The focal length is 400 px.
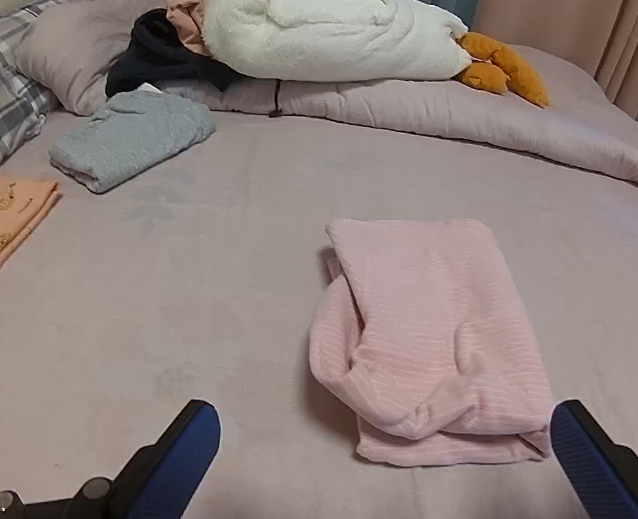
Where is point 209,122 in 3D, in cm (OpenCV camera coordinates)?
(-18.3, -22.1, 60.1)

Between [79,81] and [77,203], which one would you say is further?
[79,81]

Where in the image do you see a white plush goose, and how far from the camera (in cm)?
(325, 30), 56.7 cm

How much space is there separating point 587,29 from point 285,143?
1392 millimetres

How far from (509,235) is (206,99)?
560mm

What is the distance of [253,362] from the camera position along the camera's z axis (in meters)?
0.310

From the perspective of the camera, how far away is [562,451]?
87 mm

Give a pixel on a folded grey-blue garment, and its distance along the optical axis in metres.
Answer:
(131, 140), 0.527 metres

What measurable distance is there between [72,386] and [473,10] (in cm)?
154.2

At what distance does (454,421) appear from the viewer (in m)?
0.233

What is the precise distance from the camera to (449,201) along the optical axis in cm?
51.8

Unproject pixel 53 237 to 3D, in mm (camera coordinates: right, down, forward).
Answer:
(-335, -34, 413)

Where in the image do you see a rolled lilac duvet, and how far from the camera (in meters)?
[518,127], 0.642 meters

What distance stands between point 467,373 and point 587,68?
5.250ft

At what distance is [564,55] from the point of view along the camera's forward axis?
118.9 cm

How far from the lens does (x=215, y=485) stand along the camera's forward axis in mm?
232

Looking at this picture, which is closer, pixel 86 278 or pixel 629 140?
pixel 86 278

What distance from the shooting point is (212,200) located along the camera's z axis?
480mm

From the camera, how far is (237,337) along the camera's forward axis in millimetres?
329

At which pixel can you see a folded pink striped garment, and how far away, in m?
[434,340], 0.293 m

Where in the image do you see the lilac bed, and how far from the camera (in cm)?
[195, 269], 38.7 cm
